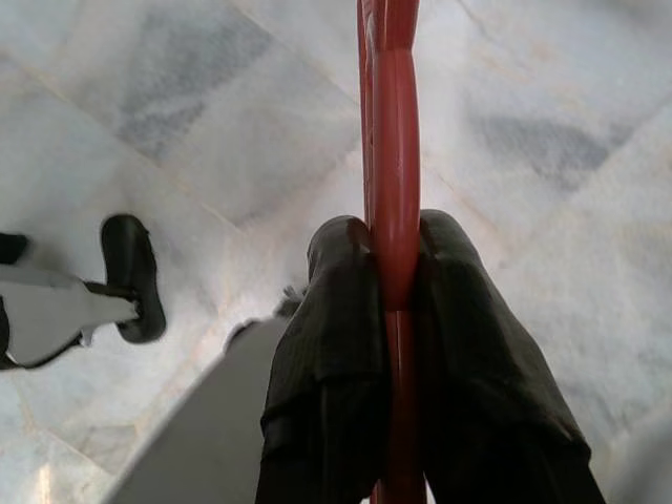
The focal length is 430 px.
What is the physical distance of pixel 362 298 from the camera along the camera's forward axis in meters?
0.065

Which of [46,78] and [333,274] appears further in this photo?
[46,78]

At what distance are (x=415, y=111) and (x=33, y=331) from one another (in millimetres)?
476

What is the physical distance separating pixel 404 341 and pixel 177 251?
1.991ft

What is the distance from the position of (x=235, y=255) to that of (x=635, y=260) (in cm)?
59.4

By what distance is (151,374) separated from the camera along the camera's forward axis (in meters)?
0.640

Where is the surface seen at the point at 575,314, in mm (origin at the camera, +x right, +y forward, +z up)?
(366, 647, -105)

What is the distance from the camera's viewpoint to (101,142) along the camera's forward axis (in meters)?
0.609

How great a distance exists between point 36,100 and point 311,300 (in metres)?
0.716

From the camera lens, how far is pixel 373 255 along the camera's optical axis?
0.074m

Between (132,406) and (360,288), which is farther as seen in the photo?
(132,406)

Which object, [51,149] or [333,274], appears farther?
[51,149]

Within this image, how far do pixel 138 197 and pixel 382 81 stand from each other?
621 millimetres

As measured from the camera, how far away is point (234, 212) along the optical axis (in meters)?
0.619

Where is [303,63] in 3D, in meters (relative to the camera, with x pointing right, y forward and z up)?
(-0.045, 0.592, 0.254)

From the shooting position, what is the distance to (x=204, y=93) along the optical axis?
0.599 metres

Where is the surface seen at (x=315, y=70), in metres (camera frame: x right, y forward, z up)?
(-0.029, 0.593, 0.244)

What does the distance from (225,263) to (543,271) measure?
474mm

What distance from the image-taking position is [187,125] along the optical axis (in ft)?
1.982

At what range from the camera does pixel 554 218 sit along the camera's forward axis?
2.040 ft

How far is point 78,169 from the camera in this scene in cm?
61.4
